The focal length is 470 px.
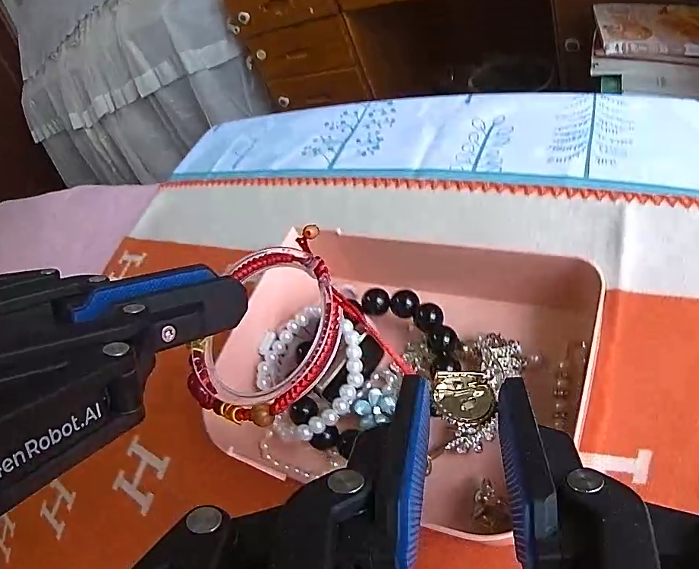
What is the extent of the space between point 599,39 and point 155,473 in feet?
2.484

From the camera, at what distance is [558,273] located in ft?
0.654

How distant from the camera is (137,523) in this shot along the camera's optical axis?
253 mm

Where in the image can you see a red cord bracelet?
[296,334]

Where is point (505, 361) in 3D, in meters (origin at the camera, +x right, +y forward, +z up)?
(0.071, 0.202, -0.036)

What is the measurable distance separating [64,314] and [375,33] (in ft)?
3.773

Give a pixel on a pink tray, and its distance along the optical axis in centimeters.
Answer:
(502, 281), 22.4 centimeters

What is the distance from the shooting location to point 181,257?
395mm

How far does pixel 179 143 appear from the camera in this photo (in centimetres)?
148.9

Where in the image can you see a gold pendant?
(462, 394)

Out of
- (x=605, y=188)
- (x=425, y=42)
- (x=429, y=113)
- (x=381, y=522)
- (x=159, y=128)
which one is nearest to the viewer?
(x=381, y=522)

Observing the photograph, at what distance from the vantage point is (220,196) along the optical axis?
16.90 inches

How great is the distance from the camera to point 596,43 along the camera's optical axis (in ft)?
1.920

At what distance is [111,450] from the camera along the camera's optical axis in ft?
0.982

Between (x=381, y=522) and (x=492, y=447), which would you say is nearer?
(x=381, y=522)

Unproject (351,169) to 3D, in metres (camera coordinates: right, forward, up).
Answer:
(-0.001, 0.373, 0.093)

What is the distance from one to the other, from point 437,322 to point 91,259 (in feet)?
2.465

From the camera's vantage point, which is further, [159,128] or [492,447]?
[159,128]

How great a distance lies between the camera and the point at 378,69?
1.142 meters

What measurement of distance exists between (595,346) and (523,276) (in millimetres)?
62
